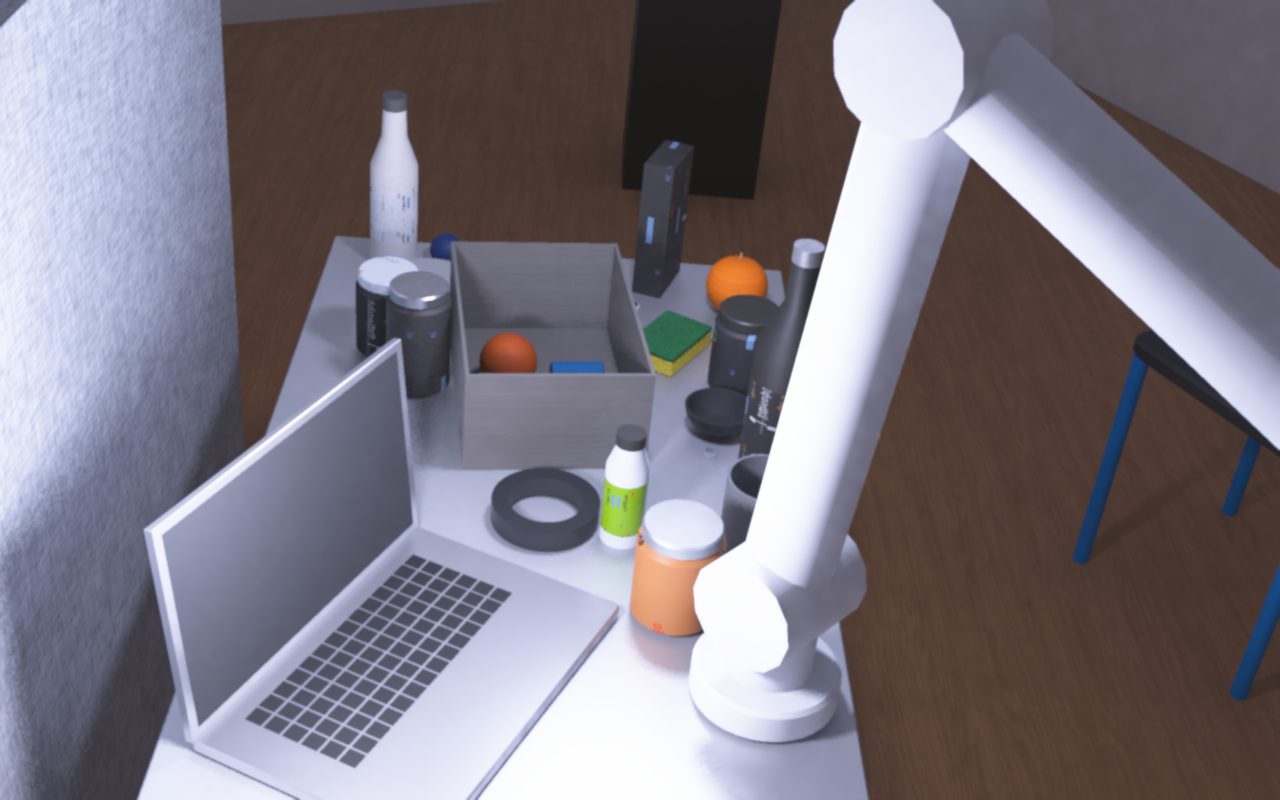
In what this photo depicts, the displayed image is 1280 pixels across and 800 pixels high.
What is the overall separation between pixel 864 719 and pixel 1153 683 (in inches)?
20.08

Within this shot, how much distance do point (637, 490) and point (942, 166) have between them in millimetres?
579

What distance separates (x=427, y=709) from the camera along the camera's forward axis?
1.370 m

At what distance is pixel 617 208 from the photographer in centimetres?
388.8

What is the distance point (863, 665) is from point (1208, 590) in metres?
0.701

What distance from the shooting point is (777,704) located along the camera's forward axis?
1.381 m

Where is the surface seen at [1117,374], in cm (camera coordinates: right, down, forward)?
(103.6, -5.5, 342.1)

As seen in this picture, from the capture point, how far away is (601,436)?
5.560ft

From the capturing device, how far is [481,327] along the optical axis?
1.941 meters

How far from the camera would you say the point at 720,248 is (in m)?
3.756

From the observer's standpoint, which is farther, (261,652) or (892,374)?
(261,652)

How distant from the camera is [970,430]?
10.424ft

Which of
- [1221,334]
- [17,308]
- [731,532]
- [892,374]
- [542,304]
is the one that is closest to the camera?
[1221,334]

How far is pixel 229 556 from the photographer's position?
51.38 inches

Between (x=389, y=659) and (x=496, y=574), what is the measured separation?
157 mm

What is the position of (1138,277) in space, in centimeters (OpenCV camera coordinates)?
(31.3, -7.7, 99.2)

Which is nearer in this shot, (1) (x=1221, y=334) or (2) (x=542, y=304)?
(1) (x=1221, y=334)
